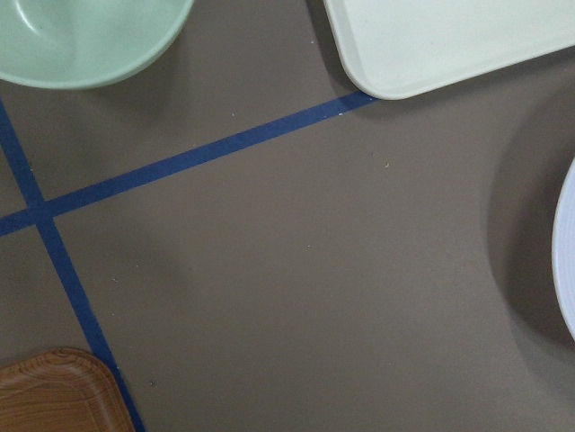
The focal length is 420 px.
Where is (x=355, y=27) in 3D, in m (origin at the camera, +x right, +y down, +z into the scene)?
(0.042, -0.118, 0.258)

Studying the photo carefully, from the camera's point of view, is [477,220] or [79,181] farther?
[477,220]

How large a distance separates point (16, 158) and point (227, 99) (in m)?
0.126

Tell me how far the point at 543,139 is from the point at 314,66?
0.545 feet

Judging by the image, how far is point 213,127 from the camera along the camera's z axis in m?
0.254

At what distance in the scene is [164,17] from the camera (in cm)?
20.2

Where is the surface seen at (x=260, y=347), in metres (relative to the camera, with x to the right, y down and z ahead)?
(-0.018, 0.084, 0.269)

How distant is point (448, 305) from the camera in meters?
0.285

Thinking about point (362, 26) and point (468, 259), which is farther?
point (468, 259)

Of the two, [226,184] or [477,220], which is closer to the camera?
[226,184]

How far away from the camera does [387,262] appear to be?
0.277m

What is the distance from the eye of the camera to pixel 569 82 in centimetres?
28.6

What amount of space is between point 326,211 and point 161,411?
164 millimetres

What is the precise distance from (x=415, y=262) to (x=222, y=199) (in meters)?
0.134

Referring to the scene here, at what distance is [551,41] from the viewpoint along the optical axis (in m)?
0.274

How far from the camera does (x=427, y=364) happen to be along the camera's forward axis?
0.287 metres

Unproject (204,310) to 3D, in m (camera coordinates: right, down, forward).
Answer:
(-0.052, 0.058, 0.262)

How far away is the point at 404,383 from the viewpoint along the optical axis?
0.286 metres

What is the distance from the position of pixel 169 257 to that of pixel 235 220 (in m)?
0.047

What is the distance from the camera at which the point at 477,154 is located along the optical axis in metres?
0.280
